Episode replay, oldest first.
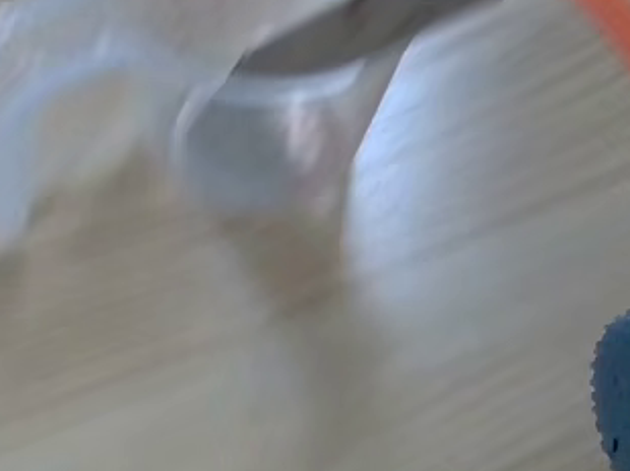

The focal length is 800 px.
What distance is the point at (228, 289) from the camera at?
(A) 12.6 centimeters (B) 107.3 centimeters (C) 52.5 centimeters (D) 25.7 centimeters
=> D
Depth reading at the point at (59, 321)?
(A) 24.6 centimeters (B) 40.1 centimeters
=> A
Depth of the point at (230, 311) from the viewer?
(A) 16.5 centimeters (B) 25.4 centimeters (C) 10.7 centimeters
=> B
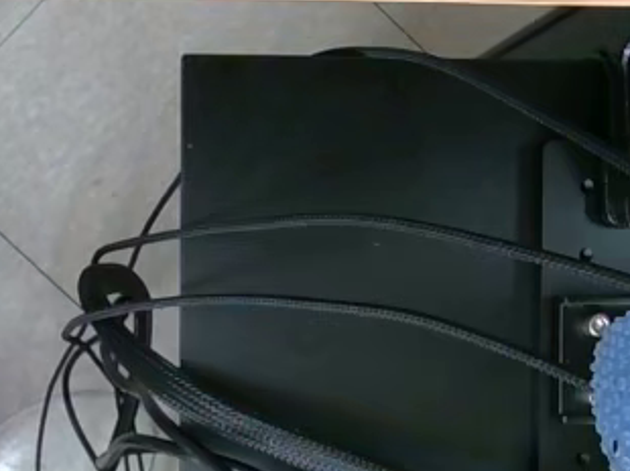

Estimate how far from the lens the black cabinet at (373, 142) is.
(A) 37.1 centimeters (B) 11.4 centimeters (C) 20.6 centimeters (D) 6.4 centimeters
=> A
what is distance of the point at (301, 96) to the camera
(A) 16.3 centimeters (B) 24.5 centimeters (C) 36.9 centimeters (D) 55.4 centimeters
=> C
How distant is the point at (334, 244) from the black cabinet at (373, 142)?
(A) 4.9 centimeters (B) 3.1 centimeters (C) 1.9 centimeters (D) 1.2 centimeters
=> A
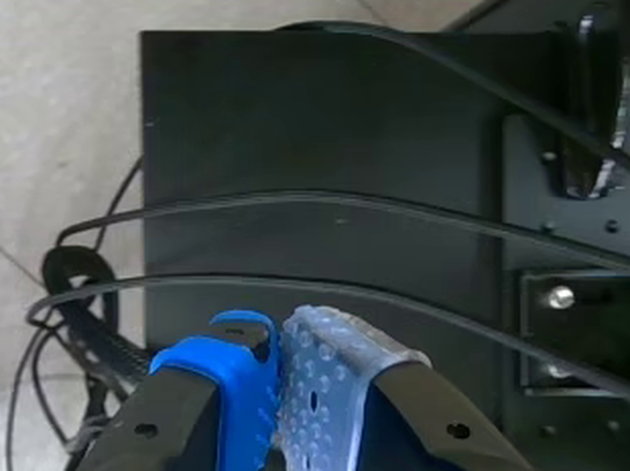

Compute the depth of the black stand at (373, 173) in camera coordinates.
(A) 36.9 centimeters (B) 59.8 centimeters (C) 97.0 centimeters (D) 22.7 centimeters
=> A
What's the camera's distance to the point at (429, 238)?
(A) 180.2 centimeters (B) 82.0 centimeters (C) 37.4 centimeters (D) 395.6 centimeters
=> C
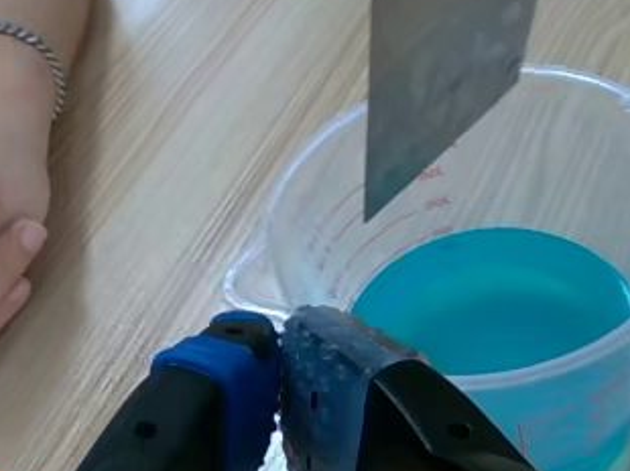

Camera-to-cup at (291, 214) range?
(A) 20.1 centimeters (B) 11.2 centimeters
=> A
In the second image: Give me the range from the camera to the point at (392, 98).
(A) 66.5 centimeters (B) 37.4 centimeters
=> B
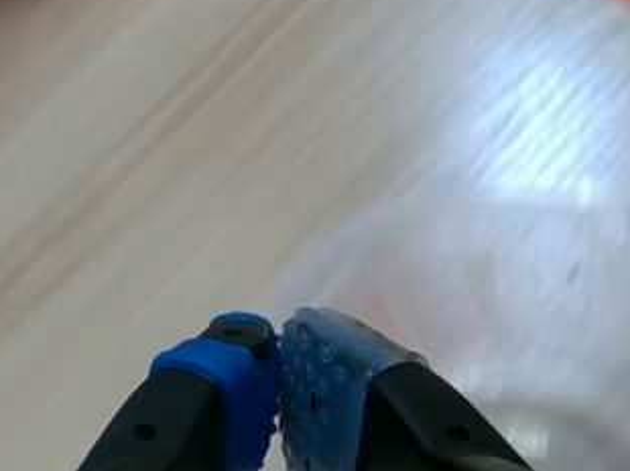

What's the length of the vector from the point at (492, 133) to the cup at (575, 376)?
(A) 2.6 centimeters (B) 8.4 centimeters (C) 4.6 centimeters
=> B
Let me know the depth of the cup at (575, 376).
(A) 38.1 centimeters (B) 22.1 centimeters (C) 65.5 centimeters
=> B
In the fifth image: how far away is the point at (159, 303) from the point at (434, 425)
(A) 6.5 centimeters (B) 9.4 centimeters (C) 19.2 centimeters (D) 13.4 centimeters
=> C
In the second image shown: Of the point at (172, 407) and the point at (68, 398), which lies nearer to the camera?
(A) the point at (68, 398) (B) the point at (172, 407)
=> B
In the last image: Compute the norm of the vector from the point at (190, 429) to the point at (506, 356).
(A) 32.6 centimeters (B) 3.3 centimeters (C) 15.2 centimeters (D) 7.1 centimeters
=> C
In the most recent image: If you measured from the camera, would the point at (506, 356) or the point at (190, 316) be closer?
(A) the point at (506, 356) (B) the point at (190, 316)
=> A
